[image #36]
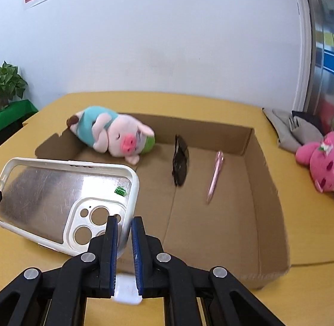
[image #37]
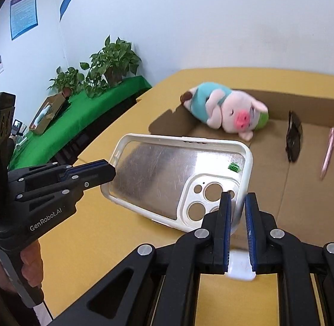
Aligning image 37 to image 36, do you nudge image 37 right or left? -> Left.
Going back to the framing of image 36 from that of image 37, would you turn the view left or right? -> Right.
